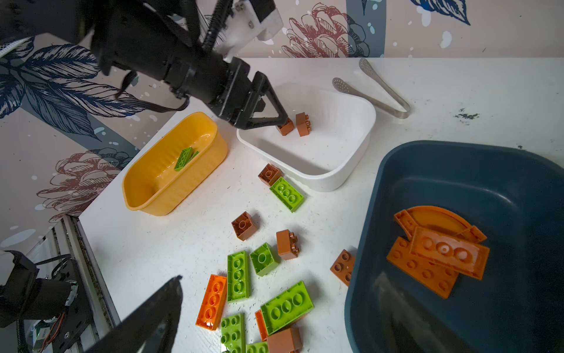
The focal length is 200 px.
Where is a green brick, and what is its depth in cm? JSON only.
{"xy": [290, 305], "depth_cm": 24.5}
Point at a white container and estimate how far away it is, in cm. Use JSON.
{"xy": [318, 158], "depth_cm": 37.3}
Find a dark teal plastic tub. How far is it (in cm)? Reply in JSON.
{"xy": [498, 185], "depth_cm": 23.9}
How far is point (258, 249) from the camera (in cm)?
30.3
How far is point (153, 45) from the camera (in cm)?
18.7
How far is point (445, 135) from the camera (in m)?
0.311
